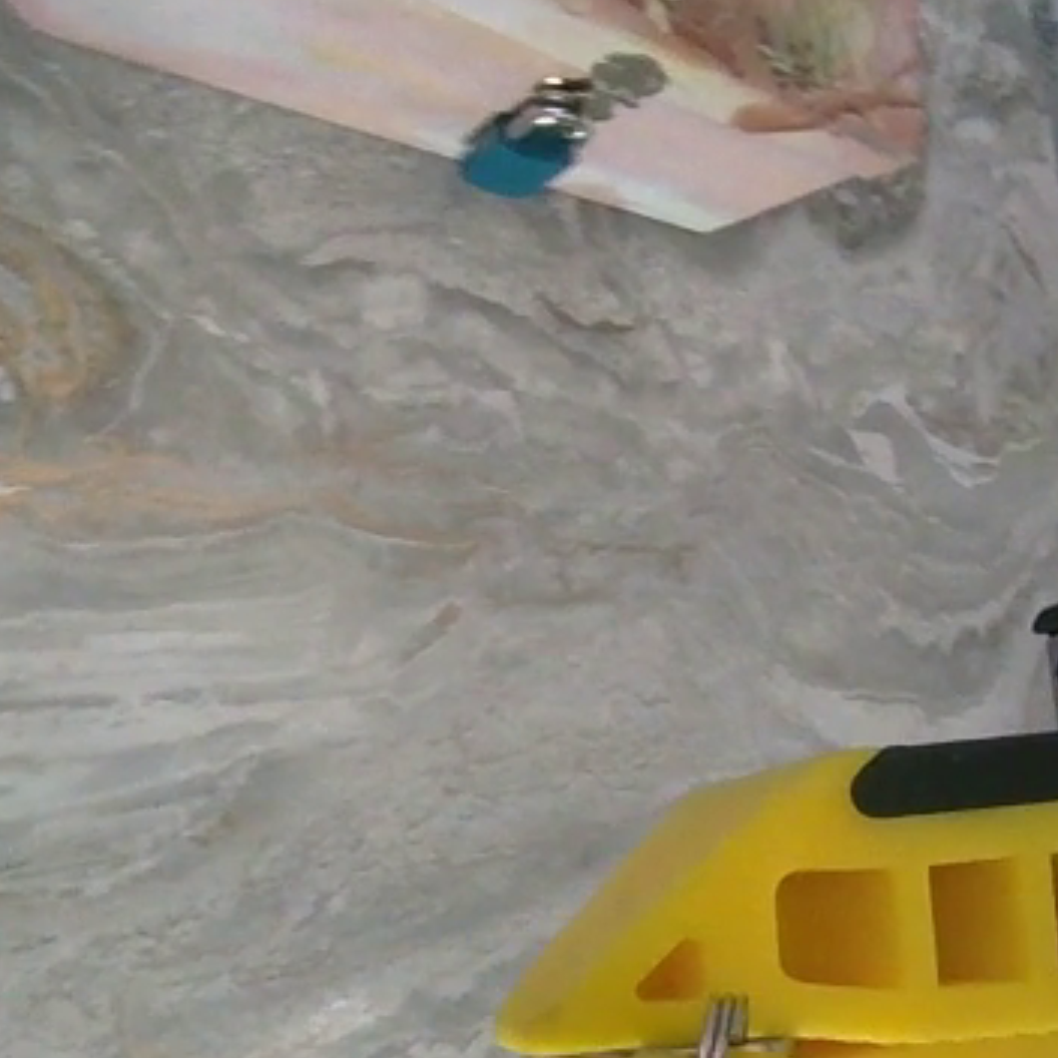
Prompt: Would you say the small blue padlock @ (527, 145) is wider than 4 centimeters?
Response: no

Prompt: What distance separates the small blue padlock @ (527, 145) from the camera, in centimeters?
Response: 31.3

